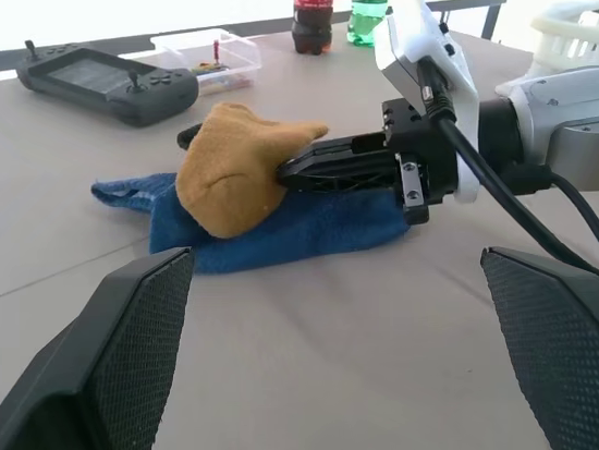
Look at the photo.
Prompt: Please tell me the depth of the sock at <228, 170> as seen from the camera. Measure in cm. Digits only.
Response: 24.9

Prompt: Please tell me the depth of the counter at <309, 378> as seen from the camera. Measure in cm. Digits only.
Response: 20.8

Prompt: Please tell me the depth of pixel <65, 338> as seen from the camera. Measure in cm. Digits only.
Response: 6.4

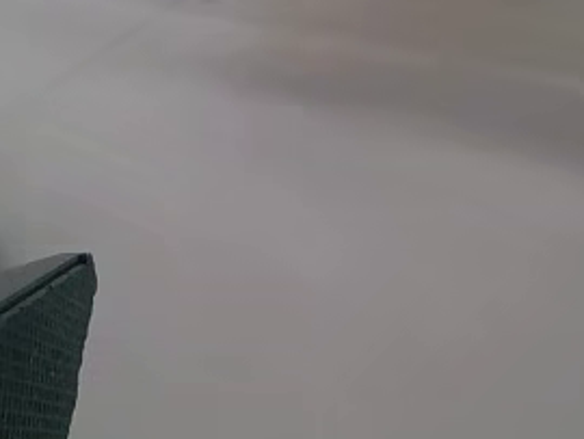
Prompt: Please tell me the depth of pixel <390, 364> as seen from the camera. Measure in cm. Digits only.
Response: 23.4

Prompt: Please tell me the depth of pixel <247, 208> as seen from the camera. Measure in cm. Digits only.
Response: 29.8

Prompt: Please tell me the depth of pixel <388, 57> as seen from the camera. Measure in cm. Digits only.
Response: 42.0

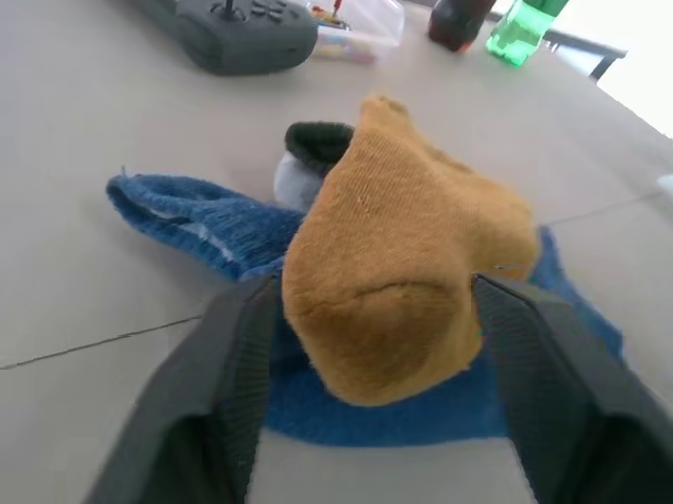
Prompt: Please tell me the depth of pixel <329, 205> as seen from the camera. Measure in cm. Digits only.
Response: 12.2

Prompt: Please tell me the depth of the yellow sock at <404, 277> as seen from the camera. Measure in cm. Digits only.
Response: 10.7

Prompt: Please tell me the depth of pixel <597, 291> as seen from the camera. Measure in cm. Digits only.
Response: 25.3

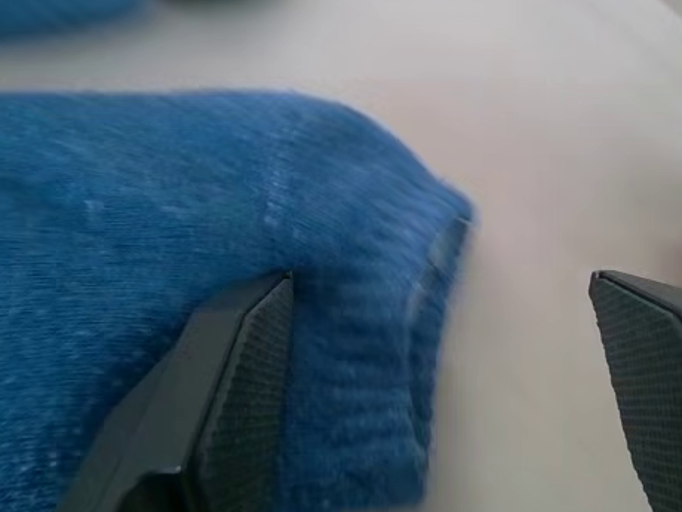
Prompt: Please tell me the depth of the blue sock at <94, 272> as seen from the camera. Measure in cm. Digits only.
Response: 9.0

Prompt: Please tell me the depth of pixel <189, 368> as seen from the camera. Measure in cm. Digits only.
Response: 7.2

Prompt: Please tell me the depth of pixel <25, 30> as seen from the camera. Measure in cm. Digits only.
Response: 12.5

